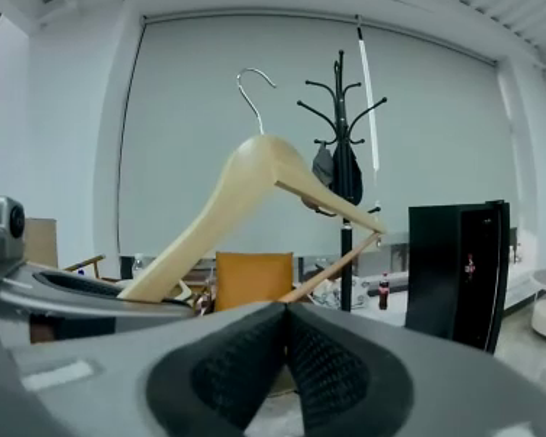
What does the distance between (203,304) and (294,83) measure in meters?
1.441

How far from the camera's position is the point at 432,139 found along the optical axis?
1.365m

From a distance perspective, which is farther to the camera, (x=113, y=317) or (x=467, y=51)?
(x=467, y=51)

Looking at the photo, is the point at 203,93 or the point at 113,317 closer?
the point at 113,317

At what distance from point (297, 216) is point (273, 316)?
48.75 inches

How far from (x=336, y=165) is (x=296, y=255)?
25.56 inches

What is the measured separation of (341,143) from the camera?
870 mm

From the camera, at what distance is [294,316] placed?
0.338 ft

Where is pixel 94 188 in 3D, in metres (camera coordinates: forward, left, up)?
(1.104, 1.063, 0.152)

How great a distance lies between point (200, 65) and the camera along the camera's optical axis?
129.2 cm

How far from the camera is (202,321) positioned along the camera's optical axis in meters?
0.088

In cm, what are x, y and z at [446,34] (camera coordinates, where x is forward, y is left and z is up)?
(126.0, -162.6, 170.2)

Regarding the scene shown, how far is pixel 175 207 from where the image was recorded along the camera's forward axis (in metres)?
1.317

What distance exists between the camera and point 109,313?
0.082m

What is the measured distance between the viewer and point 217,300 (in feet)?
3.270

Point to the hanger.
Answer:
(241, 185)

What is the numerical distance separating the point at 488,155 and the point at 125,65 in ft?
10.106

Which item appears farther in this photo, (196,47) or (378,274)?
(378,274)
